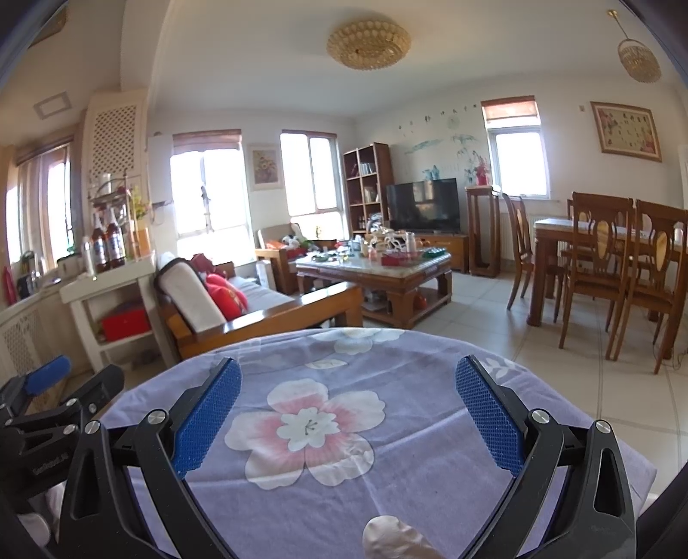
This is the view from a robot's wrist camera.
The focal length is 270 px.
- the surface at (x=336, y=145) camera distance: 4.27 m.
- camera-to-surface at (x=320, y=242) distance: 3.54 m.
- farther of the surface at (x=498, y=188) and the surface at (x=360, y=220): The surface at (x=360, y=220).
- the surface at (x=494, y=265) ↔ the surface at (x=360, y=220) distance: 2.48 m.
